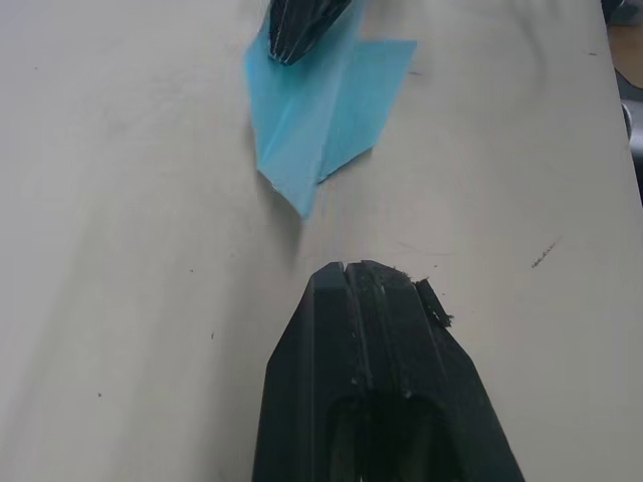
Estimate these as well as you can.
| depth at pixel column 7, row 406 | 150 millimetres |
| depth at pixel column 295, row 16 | 146 millimetres |
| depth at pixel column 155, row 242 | 178 millimetres |
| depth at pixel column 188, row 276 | 169 millimetres |
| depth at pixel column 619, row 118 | 199 millimetres |
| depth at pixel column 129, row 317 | 162 millimetres |
